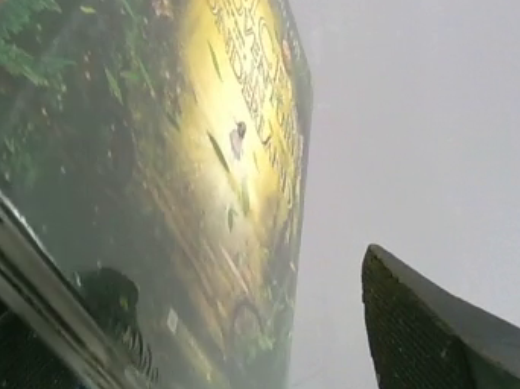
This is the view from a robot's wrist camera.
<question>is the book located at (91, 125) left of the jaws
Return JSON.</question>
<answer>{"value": true}</answer>
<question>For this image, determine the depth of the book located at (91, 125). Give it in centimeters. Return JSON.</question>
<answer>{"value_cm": 11.0}</answer>
